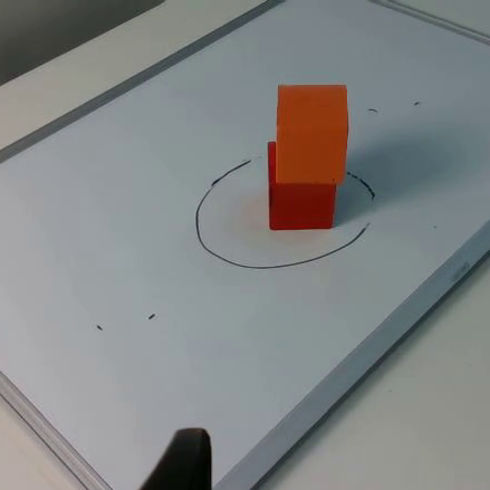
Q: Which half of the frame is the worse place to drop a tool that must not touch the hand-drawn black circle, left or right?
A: Right
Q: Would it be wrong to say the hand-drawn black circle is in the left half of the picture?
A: Yes
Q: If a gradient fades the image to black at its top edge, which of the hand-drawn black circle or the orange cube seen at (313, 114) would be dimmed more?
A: The orange cube
